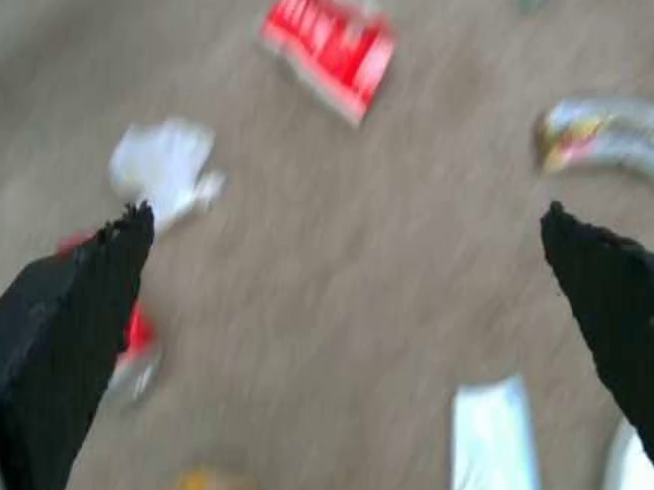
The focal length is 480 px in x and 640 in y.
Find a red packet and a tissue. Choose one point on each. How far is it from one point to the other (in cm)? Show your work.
Red packet: pixel (328, 41), depth ≈ 51.0 cm
Tissue: pixel (161, 166), depth ≈ 46.9 cm
Offset across the image ≈ 19.4 cm
Depth offset = 51.0 - 46.9 = 4.1 cm
Distance = √(offset across the image² + depth offset²) = √(19.4² + 4.1²) = 19.8 cm
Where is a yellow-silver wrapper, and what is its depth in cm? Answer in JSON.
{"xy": [643, 154], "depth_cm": 45.1}
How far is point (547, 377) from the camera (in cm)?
37.8
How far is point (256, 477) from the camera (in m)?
0.365
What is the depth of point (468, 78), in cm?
49.9
